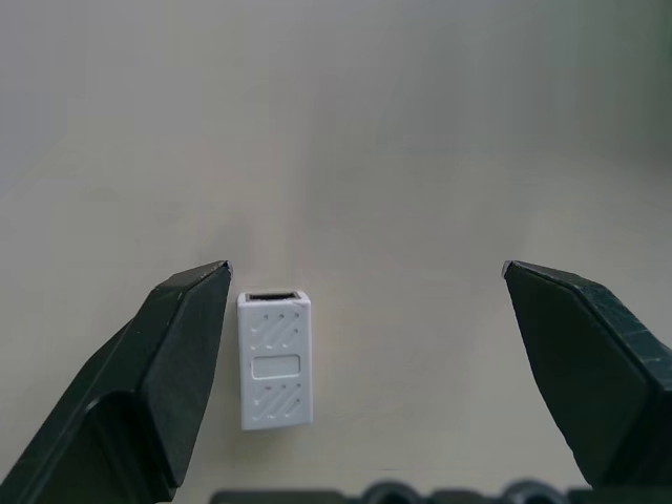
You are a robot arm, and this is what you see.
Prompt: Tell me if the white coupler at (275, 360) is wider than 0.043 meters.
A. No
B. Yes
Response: A

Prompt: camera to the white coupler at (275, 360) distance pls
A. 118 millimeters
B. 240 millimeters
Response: A

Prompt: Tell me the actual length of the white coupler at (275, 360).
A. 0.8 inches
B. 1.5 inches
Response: B

